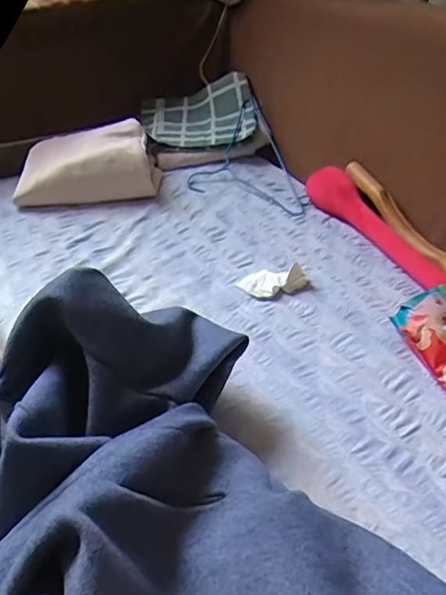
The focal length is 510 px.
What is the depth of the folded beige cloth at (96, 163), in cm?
110.2
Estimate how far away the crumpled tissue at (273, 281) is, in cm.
81.4
